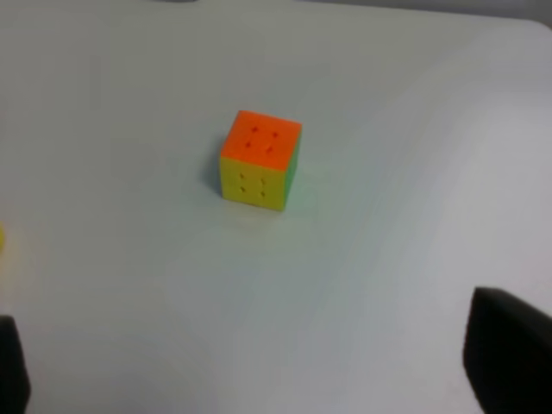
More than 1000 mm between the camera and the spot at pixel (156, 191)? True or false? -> False
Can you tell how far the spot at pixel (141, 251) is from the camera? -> 411 mm
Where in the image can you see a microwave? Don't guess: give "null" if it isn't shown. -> null
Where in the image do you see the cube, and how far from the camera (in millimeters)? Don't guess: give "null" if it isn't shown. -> (260, 159), 393 mm
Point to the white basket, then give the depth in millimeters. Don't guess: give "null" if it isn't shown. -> null
